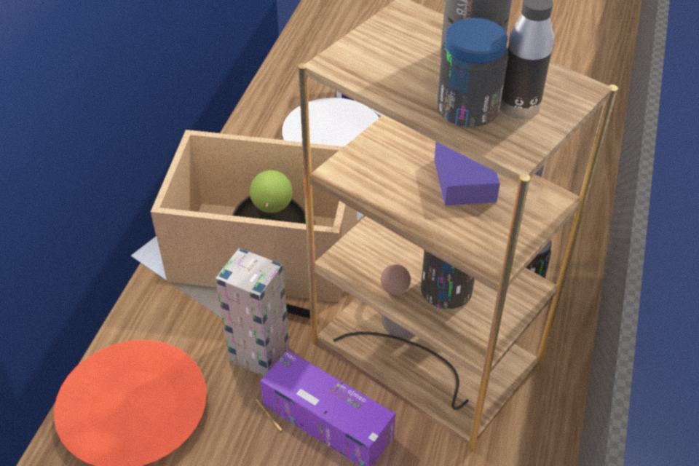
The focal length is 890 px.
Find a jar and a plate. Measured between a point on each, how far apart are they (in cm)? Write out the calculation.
Jar: pixel (472, 72), depth: about 91.2 cm
Plate: pixel (129, 403), depth: about 136.0 cm
Offset across the image: about 62.5 cm
Depth offset = 136.0 - 91.2 = 44.8 cm
Total distance = sqrt(offset across the image^2 + depth offset^2) = sqrt(62.5^2 + 44.8^2) = 76.9 cm
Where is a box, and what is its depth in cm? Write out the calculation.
Pixel: (253, 311)
Edge pixels: (221, 314), (285, 309)
Apparent span = sqrt((285 - 221)^2 + (314 - 309)^2) = 64 px
Real span: about 9.6 cm
Distance = focal length * real span / apparent span = 890 * 9.6 / 64 = 133.5 cm
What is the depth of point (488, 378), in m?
1.18
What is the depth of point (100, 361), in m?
1.40
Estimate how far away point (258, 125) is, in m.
1.81
